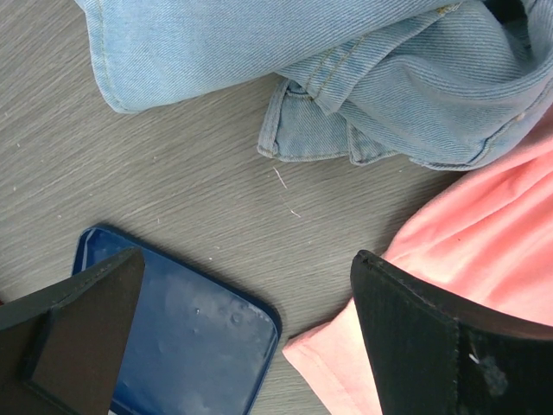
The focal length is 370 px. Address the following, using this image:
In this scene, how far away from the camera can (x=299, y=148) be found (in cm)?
21.4

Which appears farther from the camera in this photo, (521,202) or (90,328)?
(521,202)

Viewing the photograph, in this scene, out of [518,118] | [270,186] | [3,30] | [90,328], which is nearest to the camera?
[90,328]

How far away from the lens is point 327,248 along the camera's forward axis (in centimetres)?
25.8

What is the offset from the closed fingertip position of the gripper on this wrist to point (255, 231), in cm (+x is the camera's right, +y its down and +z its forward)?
(-0.2, -0.3, 12.0)

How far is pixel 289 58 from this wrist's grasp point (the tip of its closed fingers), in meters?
0.084

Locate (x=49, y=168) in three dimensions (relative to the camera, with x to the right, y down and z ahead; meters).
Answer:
(-0.194, -0.034, 0.306)

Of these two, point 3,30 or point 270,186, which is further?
point 3,30

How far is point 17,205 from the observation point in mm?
329

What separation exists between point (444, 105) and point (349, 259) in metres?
0.130

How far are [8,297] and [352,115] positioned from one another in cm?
38.9

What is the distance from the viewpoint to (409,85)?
0.152 m

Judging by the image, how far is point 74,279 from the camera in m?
0.104

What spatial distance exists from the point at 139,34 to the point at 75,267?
0.218m

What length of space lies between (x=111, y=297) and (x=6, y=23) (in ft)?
0.950

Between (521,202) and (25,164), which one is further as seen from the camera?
(25,164)

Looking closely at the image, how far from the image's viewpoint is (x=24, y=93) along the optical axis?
29.3 cm

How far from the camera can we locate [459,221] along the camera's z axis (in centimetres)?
21.1

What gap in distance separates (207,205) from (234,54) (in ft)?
0.421

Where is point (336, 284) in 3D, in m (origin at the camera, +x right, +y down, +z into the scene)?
(0.041, 0.054, 0.263)

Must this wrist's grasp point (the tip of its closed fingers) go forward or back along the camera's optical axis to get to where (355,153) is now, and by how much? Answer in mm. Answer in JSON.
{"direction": "forward", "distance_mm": 61}

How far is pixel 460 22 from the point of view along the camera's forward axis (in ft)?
0.446

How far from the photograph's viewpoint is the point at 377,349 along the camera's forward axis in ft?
0.399

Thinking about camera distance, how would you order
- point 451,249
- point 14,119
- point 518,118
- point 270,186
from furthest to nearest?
point 14,119 > point 270,186 > point 451,249 > point 518,118

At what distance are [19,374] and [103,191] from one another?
25.1 centimetres

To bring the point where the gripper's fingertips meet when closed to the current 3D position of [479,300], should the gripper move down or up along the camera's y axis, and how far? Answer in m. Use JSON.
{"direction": "down", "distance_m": 0.036}

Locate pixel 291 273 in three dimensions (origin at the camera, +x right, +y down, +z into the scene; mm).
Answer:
(10, 48, 269)
